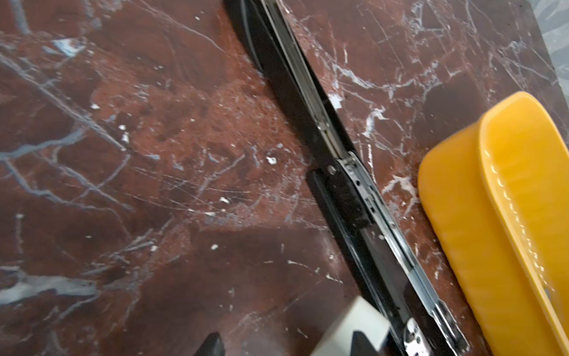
The Euclidean distance from the surface at (x=207, y=237) to the surface at (x=520, y=157) measures 32.7 centimeters.
The surface at (x=185, y=93) lies at a distance from the surface at (x=363, y=209) of about 12.8 centimeters.
Along the camera's viewing axis, the surface at (x=449, y=90) is 33.3 centimeters out.
Between the surface at (x=24, y=221) and the surface at (x=363, y=209), the lens is nearest to the surface at (x=24, y=221).
